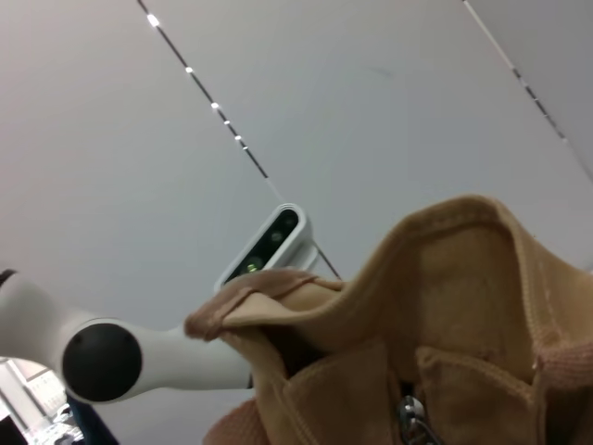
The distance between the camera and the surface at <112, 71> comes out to 819 mm.
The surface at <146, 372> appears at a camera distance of 470 mm.
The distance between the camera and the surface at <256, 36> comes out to 845 mm.
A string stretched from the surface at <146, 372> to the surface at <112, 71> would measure 510 mm.
